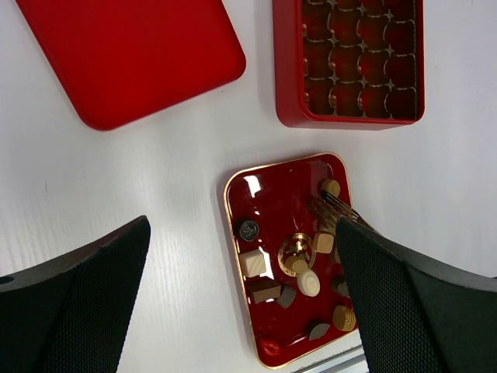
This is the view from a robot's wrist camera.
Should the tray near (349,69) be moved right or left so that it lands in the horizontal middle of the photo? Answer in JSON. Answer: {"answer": "left"}
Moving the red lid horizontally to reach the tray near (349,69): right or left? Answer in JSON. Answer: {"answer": "right"}
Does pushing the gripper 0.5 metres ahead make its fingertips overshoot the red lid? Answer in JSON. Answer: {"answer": true}
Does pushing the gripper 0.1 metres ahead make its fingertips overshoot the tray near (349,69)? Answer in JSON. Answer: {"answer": false}
